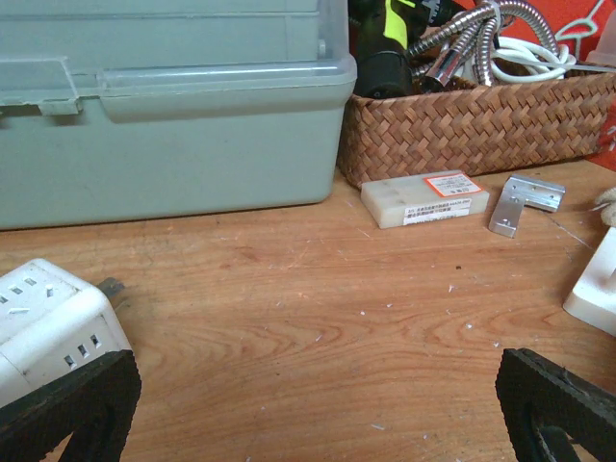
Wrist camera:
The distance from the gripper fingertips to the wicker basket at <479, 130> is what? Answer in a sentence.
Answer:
The wicker basket at <479, 130> is located 30.2cm from the end effector's fingertips.
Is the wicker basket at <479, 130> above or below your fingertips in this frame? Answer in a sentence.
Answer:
In the frame, the wicker basket at <479, 130> is above the fingertips.
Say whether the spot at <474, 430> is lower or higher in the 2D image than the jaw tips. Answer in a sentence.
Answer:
In the 2D image, the spot at <474, 430> appears lower than the jaw tips.
